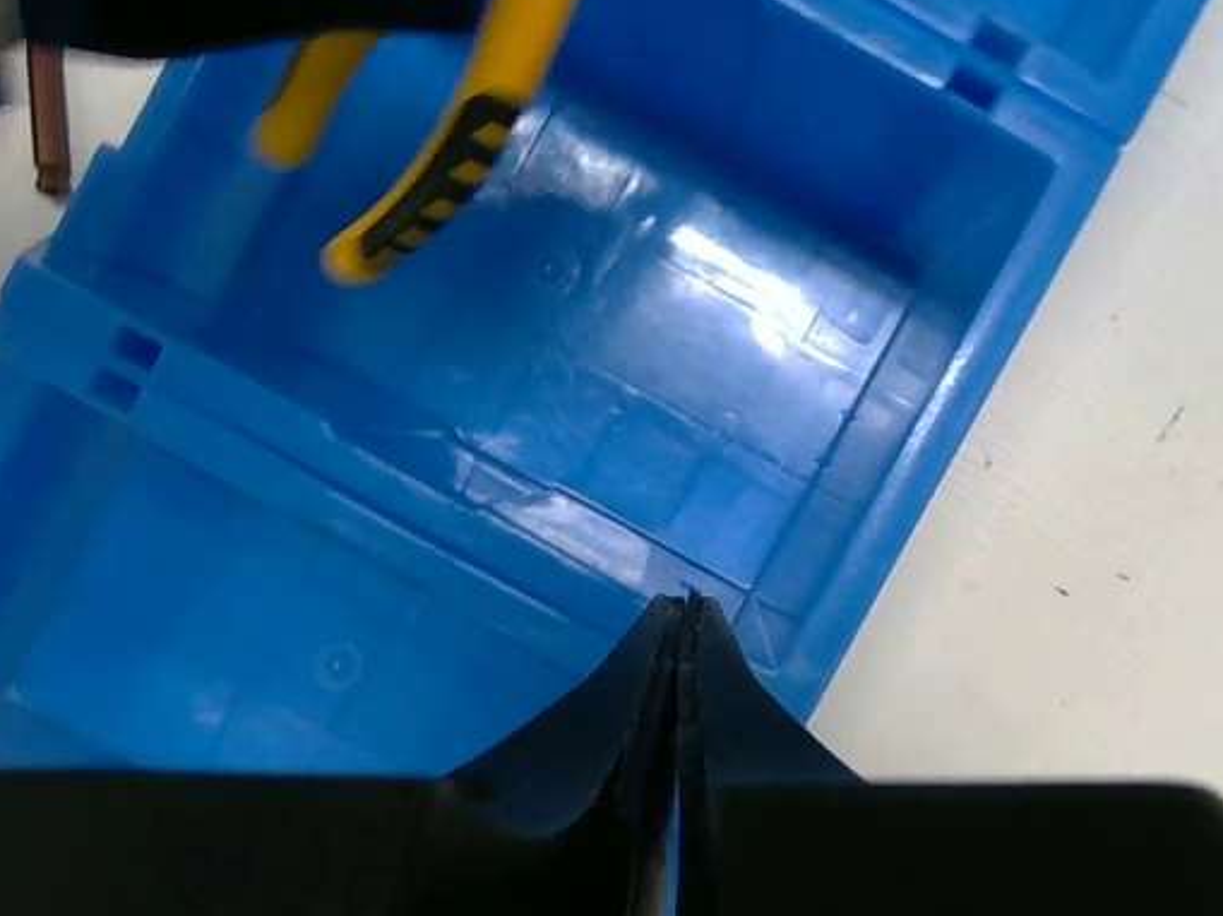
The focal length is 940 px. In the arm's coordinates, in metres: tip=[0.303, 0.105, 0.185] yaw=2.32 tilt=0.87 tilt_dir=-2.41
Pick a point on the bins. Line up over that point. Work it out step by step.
Bins: at (676, 284)
Going straight down, the gripper lands at: (695, 556)
Offset right in the image ~ -0.008 m
Offset up in the image ~ 0.090 m
Image right, in the arm's axes = (cos(yaw), sin(yaw)) = (cos(2.32), sin(2.32)) = (-0.681, 0.732)
Image up, in the arm's axes = (-sin(yaw), cos(yaw)) = (-0.732, -0.681)
Move = offset right * image right + offset up * image up = -0.008 * (-0.681, 0.732) + 0.090 * (-0.732, -0.681) = (-0.060, -0.067) m
New position = tip + move = (0.303, 0.105) + (-0.060, -0.067) = (0.243, 0.038) m
Distance to move = sqrt((-0.060)**2 + (-0.067)**2) = 0.090 m
Lined up already (within 0.02 m)? 0.090 >= 0.02, so no
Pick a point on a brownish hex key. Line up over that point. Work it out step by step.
Brownish hex key: at (51, 128)
Going straight down, the gripper lands at: (695, 556)
Offset right in the image ~ -0.214 m
Offset up in the image ~ 0.140 m
Image right, in the arm's axes = (cos(yaw), sin(yaw)) = (cos(2.32), sin(2.32)) = (-0.681, 0.732)
Image up, in the arm's axes = (-sin(yaw), cos(yaw)) = (-0.732, -0.681)
Move = offset right * image right + offset up * image up = -0.214 * (-0.681, 0.732) + 0.140 * (-0.732, -0.681) = (0.043, -0.252) m
New position = tip + move = (0.303, 0.105) + (0.043, -0.252) = (0.346, -0.147) m
Distance to move = sqrt(0.043**2 + (-0.252)**2) = 0.256 m
Lined up already (within 0.02 m)? 0.256 >= 0.02, so no
